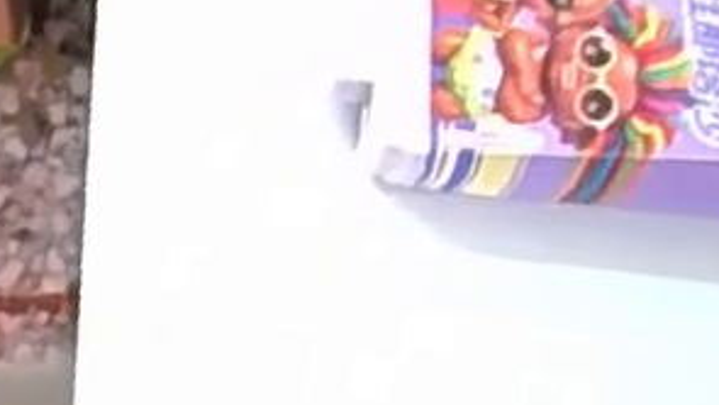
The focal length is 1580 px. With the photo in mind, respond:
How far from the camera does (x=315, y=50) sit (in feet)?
1.364

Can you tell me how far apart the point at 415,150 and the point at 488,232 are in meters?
0.034

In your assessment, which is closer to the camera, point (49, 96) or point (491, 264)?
point (491, 264)

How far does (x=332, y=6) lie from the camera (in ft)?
1.369

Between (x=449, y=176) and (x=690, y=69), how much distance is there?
6.5 centimetres

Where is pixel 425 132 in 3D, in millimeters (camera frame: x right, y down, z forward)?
(16, -17, 394)

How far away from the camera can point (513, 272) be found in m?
0.409

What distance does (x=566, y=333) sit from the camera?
405mm

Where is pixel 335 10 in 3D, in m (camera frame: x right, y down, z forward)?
(-0.006, -0.050, 0.416)

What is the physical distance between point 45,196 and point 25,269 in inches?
2.15

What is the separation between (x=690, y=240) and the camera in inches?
16.22

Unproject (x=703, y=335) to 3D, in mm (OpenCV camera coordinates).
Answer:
(86, 34, 405)

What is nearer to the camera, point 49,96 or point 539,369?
point 539,369

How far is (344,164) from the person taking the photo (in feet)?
1.362

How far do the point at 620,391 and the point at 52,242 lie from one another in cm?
73.6

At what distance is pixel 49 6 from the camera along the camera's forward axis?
3.831 feet

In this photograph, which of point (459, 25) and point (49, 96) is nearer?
point (459, 25)

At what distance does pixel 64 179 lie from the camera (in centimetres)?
109.8

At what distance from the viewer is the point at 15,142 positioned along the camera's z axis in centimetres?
111.5

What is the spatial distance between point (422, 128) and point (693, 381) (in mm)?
93
